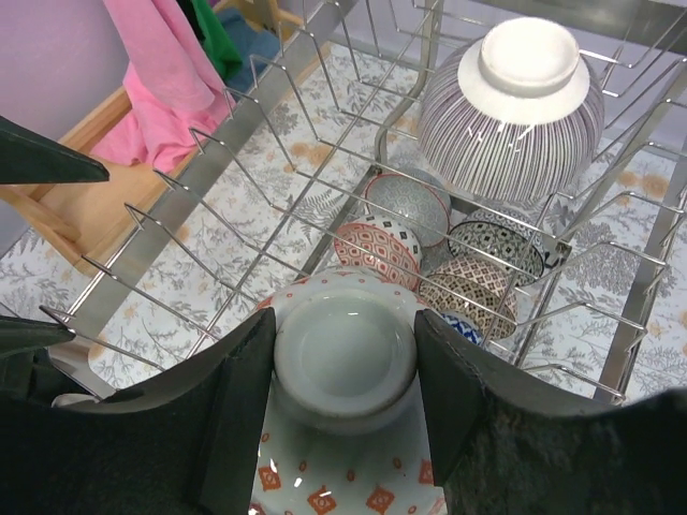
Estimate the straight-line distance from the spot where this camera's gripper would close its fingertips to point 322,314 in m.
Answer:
0.008

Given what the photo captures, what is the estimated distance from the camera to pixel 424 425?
138 millimetres

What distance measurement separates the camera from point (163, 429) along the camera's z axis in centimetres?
6.1

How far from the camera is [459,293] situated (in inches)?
18.04

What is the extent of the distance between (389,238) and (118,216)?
1.559 feet

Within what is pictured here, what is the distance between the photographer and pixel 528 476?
0.060 meters

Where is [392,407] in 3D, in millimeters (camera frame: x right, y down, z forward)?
(14, 46, 134)

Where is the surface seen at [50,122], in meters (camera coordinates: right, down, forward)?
(-0.505, -0.238, 0.708)

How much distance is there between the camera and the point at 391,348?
142 millimetres

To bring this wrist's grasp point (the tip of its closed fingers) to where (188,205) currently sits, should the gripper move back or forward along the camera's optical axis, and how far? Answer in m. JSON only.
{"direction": "forward", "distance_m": 0.109}

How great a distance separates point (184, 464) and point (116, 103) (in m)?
0.829

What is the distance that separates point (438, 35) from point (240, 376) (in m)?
0.374

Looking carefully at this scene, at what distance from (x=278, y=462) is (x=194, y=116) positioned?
2.148 ft

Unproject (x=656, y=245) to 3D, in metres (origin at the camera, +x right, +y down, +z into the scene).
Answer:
(0.154, -0.009, 0.207)

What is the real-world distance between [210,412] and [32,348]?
0.155 meters

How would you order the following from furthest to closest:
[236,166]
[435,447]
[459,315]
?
1. [236,166]
2. [459,315]
3. [435,447]

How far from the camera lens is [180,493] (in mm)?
70

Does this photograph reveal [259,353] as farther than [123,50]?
No

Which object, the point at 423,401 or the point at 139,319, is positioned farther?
the point at 139,319

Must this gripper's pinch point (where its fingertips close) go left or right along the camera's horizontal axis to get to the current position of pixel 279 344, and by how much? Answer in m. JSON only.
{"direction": "left", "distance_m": 0.022}

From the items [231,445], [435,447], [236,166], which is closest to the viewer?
[231,445]

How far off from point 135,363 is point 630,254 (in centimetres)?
70.7

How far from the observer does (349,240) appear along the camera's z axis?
0.504m

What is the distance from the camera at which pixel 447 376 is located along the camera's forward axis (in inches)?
4.05

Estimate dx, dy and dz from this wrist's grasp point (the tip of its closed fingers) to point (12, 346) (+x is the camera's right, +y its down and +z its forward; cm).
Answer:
(-14.3, 1.7, 2.9)

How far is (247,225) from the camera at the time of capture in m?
0.660

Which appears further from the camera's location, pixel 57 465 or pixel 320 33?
pixel 320 33
